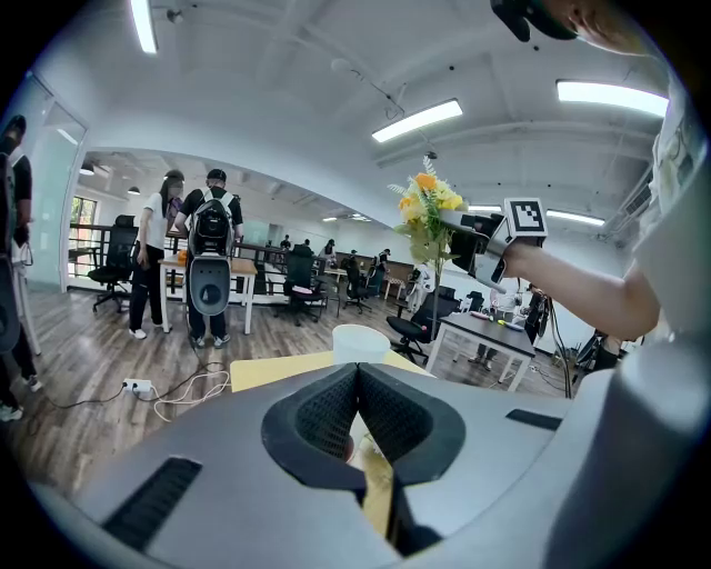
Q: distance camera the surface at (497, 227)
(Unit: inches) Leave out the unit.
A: 8.7
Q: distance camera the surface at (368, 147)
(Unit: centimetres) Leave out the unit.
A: 336.5
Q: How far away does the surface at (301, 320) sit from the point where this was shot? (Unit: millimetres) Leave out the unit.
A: 2682
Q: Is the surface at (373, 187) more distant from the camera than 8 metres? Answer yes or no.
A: no
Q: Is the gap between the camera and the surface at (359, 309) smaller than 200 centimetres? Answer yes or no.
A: no
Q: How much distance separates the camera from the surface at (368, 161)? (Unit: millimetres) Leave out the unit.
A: 3690
